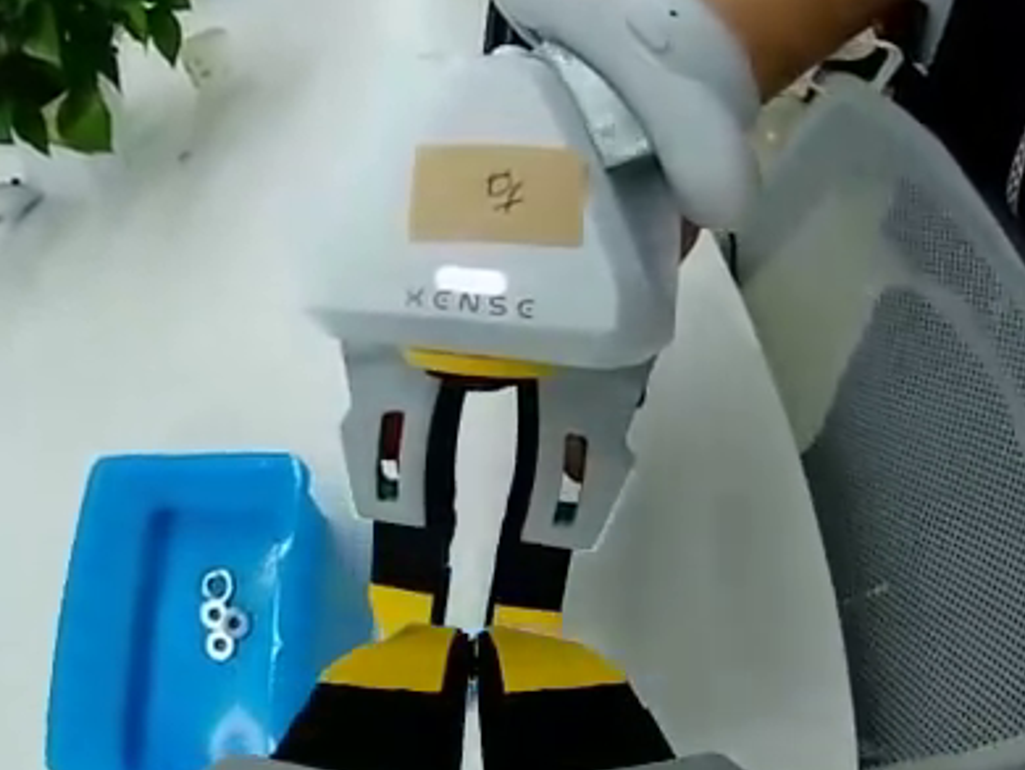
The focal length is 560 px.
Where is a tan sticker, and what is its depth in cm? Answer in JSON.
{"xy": [490, 193], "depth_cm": 7.9}
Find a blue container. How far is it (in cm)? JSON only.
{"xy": [208, 605], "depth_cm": 23.8}
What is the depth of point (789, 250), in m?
0.34
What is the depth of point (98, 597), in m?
0.21
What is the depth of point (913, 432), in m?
0.24
